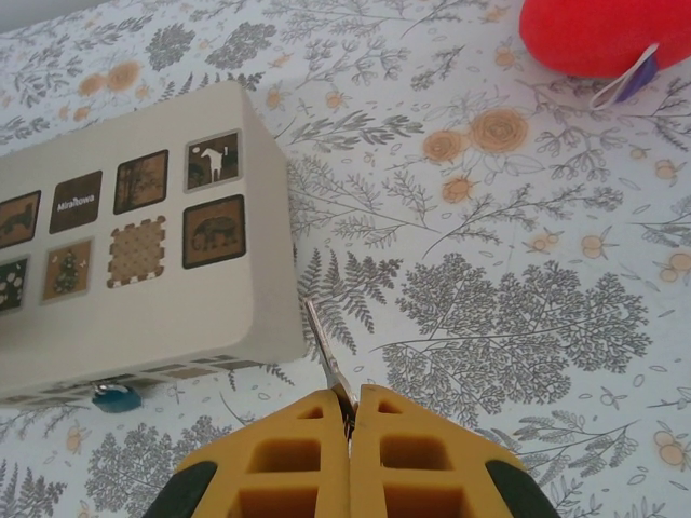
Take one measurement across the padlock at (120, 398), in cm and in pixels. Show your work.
True size ≈ 3.0 cm
Opposite edges: (92, 398), (140, 398)
Size in the image = 140 - 92 = 48 px
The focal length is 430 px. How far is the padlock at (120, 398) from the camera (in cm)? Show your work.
Distance from the camera = focal length × true size / size in the image = 430 × 3.0 / 48 = 26.9 cm
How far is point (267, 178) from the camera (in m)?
0.284
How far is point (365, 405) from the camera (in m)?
0.083
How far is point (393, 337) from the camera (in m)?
0.278
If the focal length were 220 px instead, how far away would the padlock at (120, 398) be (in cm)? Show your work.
Distance from the camera = focal length × true size / size in the image = 220 × 3.0 / 48 = 13.8 cm
